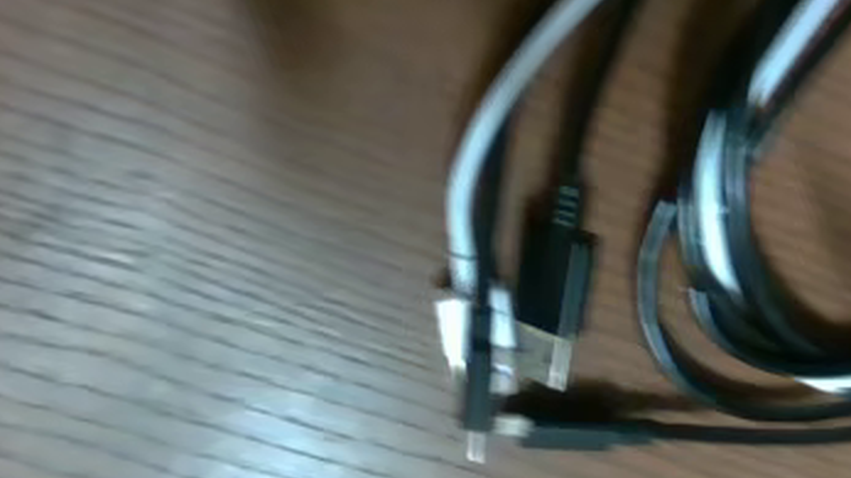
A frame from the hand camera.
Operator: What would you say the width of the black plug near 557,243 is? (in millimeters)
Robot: 14 mm.
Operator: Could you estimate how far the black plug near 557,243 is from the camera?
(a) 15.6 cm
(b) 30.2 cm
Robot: a
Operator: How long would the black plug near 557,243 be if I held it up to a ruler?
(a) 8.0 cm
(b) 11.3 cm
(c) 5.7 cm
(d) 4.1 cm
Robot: d
